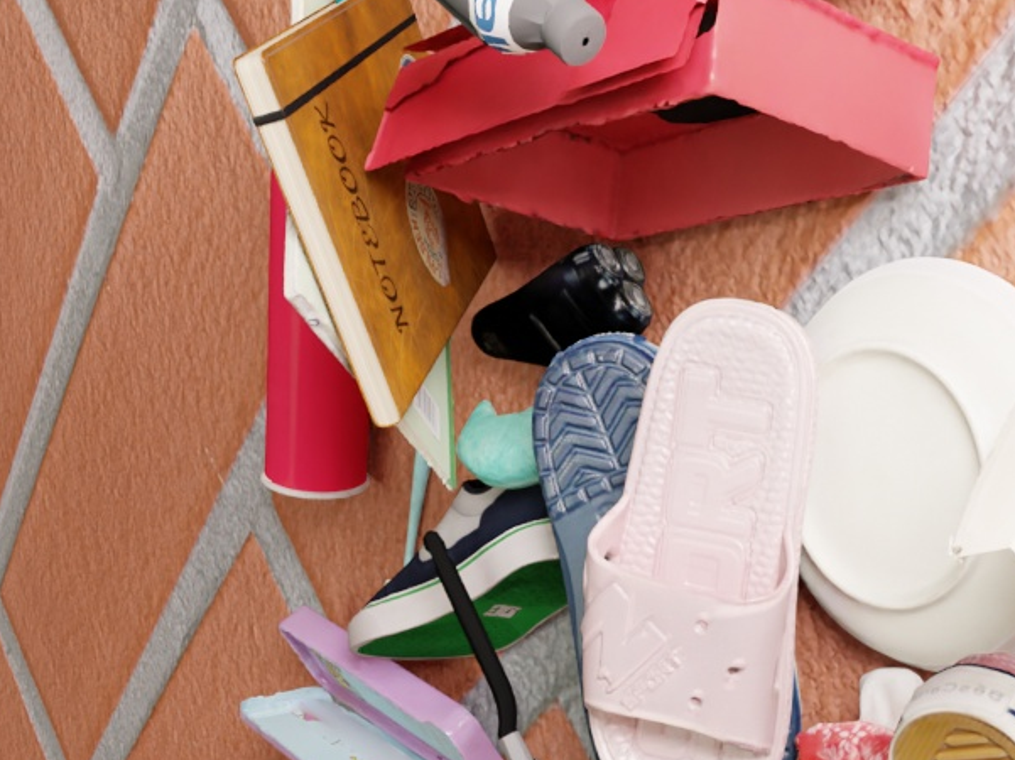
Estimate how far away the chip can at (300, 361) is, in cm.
97.5
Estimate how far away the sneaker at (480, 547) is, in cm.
89.7
